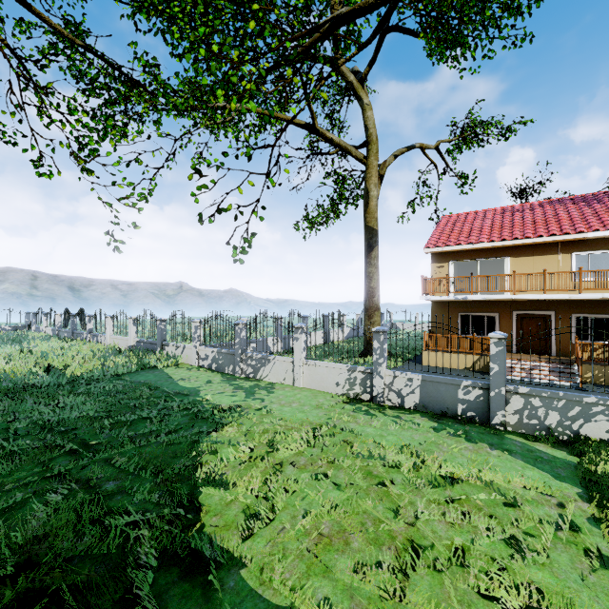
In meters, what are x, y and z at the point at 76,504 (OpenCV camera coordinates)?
(-3.12, 2.74, 4.16)

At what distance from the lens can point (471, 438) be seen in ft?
22.7

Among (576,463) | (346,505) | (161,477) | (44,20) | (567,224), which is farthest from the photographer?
(567,224)

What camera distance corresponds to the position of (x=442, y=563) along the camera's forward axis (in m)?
3.52

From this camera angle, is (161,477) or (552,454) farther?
(552,454)

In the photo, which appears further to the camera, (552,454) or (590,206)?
(590,206)

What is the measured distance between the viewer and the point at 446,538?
12.8 feet

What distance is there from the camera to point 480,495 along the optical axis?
186 inches

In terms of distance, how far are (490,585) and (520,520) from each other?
49.8 inches

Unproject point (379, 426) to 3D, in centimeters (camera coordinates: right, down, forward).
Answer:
(184, 301, 751)

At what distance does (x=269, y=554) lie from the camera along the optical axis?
362 centimetres

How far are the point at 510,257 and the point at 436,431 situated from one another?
13231mm

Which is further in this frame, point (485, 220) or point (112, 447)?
point (485, 220)

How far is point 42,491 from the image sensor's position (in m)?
4.86

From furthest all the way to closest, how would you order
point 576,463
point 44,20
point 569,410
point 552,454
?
point 44,20
point 569,410
point 552,454
point 576,463

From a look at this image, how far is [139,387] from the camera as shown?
434 inches

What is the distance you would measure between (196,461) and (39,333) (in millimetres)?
32739

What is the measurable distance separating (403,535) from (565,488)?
125 inches

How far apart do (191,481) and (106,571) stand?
6.46 feet

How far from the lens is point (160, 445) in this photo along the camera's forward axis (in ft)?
21.2

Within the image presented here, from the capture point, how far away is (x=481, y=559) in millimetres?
3592

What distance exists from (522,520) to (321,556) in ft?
9.22

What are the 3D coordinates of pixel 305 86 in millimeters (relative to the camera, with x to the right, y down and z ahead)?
(81, -12450, 17359)
